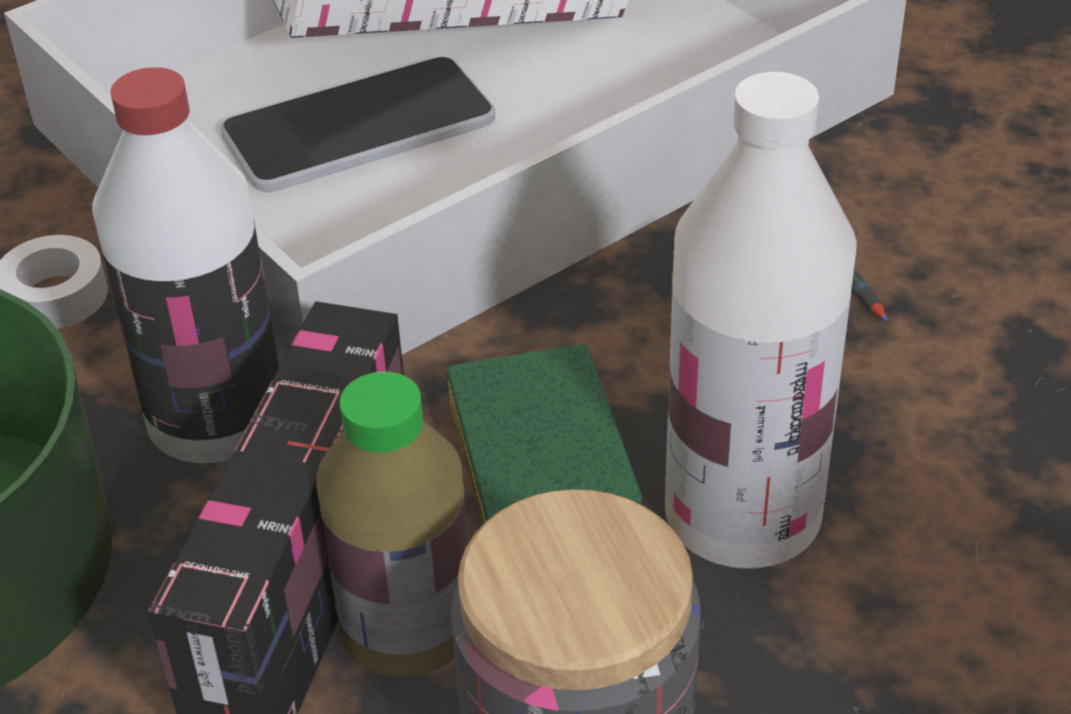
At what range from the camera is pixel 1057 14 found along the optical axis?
1074mm

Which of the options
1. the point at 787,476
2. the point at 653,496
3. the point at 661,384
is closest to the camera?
the point at 787,476

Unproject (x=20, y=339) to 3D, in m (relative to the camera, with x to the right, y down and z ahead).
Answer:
(-0.226, -0.008, 0.768)

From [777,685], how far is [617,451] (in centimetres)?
12.8

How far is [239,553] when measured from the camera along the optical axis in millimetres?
655

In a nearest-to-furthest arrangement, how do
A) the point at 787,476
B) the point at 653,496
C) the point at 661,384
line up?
the point at 787,476 < the point at 653,496 < the point at 661,384

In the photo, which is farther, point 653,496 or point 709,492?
point 653,496

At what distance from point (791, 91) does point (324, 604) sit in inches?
11.01

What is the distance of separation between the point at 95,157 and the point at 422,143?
0.587 feet

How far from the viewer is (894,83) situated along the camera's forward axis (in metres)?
1.011

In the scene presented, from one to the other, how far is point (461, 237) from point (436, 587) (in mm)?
215

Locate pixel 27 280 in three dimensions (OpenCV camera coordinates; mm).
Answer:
(-262, -40, 902)

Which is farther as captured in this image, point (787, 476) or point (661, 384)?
point (661, 384)

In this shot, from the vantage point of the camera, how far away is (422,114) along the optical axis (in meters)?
0.994

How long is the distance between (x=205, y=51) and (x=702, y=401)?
49.0cm

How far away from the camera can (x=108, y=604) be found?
2.459 ft

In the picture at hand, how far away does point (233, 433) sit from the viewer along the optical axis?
2.629 feet

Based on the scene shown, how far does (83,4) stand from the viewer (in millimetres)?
986

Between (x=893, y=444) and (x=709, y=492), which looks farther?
(x=893, y=444)

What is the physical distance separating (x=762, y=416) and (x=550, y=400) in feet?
0.445

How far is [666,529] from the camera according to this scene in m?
0.623

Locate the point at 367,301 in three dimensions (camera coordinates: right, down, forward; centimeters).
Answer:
(-7.9, -2.6, 82.5)

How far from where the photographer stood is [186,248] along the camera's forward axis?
72.6cm
